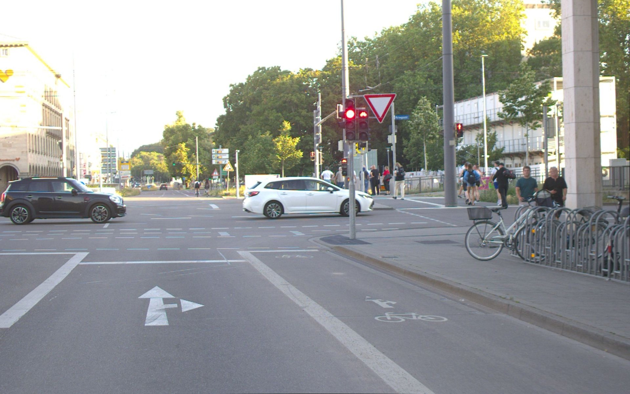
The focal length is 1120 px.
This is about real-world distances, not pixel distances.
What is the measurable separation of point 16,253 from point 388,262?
8.89 meters

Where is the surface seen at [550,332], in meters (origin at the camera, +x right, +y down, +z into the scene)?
(2.46, 1.43, 11.62)

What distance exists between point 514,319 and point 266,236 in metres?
18.7

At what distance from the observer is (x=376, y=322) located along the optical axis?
40.3ft

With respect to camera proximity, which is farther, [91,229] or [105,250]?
[91,229]

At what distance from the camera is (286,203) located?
39.1m

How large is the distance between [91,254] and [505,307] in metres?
13.2

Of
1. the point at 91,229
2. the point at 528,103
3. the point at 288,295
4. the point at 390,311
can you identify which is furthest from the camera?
the point at 528,103

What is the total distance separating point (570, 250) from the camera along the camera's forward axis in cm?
1999

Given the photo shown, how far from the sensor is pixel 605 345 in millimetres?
10218

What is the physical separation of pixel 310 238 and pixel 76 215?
11.5 metres

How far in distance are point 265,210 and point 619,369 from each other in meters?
30.2

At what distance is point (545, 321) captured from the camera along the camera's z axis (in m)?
11.8

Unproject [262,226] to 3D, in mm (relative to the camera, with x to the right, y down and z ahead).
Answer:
(-1592, 1036, 35630)

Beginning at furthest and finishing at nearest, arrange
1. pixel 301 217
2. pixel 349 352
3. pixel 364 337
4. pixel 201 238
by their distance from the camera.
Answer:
pixel 301 217 > pixel 201 238 > pixel 364 337 > pixel 349 352

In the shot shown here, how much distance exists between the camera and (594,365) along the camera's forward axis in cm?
937

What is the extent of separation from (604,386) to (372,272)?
1087cm

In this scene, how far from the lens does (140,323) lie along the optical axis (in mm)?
12136

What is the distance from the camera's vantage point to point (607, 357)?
388 inches

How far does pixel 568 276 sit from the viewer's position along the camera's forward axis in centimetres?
1739

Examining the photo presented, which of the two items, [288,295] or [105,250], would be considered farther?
[105,250]

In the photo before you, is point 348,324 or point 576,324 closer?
point 576,324

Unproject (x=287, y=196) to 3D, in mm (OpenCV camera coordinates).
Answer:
(-898, 118, 39175)
